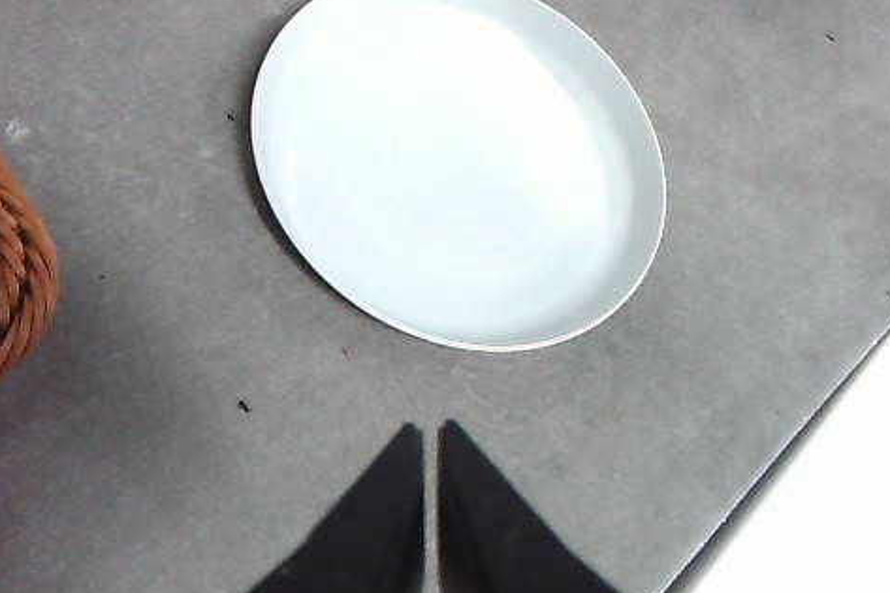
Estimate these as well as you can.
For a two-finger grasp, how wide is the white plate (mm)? 187
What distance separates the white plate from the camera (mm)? 380
